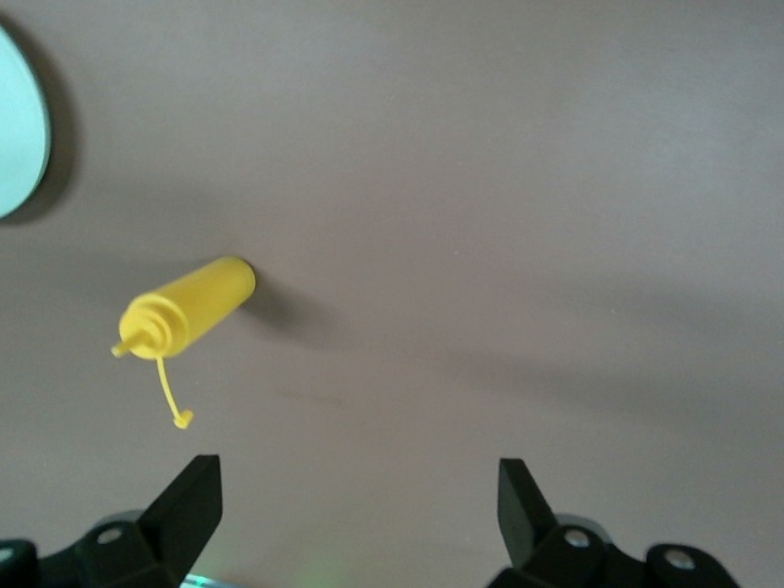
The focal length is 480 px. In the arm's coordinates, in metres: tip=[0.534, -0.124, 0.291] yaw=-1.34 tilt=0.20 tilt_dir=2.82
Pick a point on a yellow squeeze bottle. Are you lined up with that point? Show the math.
Yellow squeeze bottle: pixel (164, 319)
Going straight down, the gripper lands at: (412, 272)
Offset right in the image ≈ -0.164 m
Offset up in the image ≈ -0.003 m
Image right, in the arm's axes = (cos(yaw), sin(yaw)) = (cos(-1.34), sin(-1.34)) = (0.229, -0.973)
Image up, in the arm's axes = (-sin(yaw), cos(yaw)) = (0.973, 0.229)
Move = offset right × image right + offset up × image up = -0.164 × (0.229, -0.973) + (-0.003) × (0.973, 0.229) = (-0.040, 0.159) m
Target = tip + move = (0.534, -0.124) + (-0.040, 0.159) = (0.494, 0.035) m
Distance to move = √((-0.040)² + 0.159²) = 0.164 m
Lined up (within 0.02 m)? 0.164 ≥ 0.02, so no
